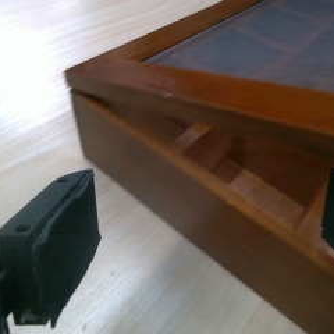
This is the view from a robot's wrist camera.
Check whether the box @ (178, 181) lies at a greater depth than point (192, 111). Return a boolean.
True
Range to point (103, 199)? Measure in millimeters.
It's roughly 177 millimeters from the lens.
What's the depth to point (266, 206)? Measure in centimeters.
I'd estimate 17.8 centimeters.
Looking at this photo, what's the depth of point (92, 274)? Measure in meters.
I'd say 0.149 meters.
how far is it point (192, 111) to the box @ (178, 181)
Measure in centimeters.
That's roughly 3.7 centimeters.
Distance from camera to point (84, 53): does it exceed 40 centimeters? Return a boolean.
False
